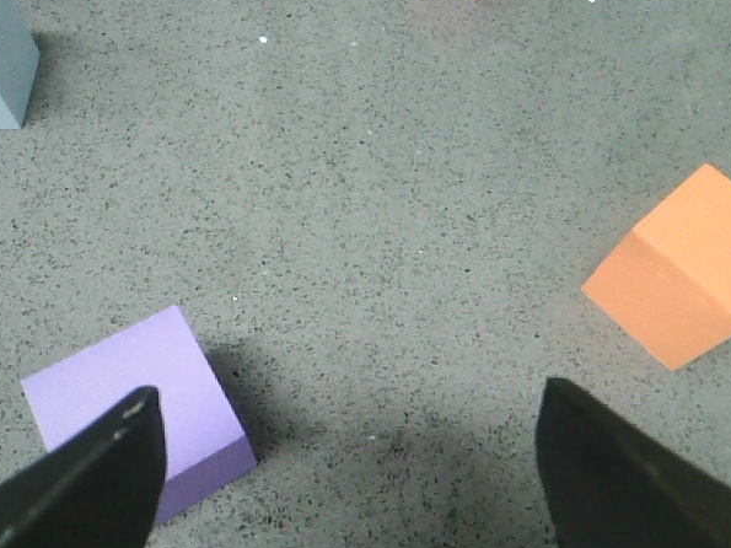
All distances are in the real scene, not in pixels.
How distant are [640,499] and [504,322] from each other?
0.235m

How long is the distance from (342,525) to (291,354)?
0.080 meters

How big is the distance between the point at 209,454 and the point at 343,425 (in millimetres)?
80

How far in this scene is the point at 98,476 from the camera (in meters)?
0.080

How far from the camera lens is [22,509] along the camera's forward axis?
0.224ft

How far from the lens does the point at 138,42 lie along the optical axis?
1.243 feet

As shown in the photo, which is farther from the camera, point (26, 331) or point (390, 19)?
point (390, 19)

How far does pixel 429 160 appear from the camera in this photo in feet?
1.166

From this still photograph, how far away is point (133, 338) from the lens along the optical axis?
23.1cm

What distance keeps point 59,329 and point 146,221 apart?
2.75 inches

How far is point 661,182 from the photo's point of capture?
0.362 m

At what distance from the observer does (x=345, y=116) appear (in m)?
0.365

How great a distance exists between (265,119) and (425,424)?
7.83 inches

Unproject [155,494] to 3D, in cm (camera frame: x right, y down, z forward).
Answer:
(-3.4, 3.5, 9.8)

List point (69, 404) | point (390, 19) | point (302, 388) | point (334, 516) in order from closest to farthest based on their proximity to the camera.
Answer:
point (69, 404) < point (334, 516) < point (302, 388) < point (390, 19)

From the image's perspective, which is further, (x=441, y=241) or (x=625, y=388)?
(x=441, y=241)

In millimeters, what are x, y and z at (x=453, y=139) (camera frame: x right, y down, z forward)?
(53, -81, 364)

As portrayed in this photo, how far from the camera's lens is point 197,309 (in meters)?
0.301

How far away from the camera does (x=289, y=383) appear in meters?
0.288

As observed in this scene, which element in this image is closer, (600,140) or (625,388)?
(625,388)

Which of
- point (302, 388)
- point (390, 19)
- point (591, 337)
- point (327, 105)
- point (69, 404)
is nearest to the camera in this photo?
point (69, 404)

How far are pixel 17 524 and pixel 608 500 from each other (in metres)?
0.075

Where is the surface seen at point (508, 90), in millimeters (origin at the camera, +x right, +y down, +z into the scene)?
(90, -117, 385)
